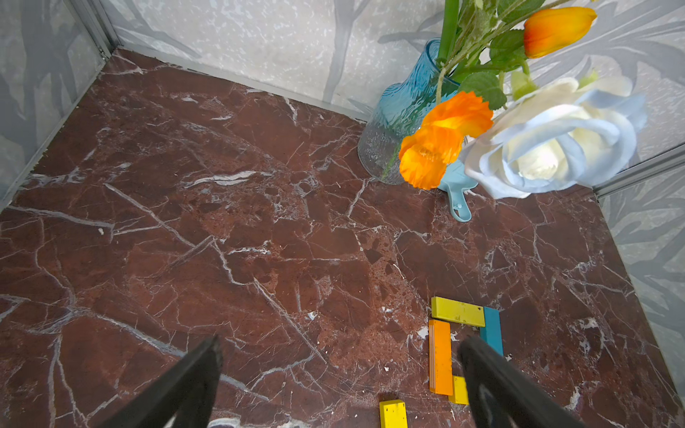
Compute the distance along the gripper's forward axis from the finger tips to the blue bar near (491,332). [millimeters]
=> 198 millimeters.
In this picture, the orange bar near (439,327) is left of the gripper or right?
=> Right.
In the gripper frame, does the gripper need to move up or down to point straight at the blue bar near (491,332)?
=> Down.
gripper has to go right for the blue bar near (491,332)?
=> Yes.
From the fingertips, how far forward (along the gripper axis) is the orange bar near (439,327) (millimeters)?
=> 186 millimeters.
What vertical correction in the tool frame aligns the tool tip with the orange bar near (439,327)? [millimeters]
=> 218 millimeters down.
